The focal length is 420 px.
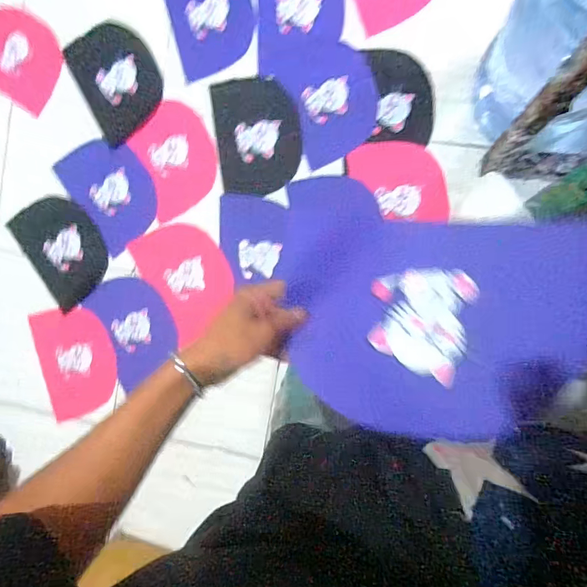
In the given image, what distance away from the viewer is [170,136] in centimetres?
108.6

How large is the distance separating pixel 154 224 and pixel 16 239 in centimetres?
41.6

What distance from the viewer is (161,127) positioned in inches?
42.95

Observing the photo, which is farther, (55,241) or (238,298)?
(55,241)

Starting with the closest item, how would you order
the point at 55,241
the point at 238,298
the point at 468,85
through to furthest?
the point at 238,298, the point at 468,85, the point at 55,241

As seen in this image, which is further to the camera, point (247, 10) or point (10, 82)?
point (10, 82)

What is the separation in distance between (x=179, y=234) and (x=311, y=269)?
34.5 centimetres

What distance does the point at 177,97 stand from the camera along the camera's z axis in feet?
3.580

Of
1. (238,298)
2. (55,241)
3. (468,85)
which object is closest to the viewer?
(238,298)

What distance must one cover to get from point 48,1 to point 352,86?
0.823 metres

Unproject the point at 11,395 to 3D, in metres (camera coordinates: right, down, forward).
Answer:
(-0.833, 0.302, 1.180)

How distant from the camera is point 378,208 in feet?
3.326

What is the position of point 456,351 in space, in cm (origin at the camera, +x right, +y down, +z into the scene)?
(15.4, 5.7, 40.3)

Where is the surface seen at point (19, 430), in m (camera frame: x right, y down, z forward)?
(-0.822, 0.411, 1.188)

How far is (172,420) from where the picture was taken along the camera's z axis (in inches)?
14.24

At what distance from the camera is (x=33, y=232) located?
1093 millimetres

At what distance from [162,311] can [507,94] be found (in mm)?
861

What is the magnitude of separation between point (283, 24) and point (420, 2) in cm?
31.3

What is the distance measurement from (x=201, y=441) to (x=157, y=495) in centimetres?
16.9

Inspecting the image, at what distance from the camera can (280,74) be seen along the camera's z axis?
3.487ft

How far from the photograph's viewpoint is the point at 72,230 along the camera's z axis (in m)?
1.090

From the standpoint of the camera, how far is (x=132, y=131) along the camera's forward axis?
1106 millimetres
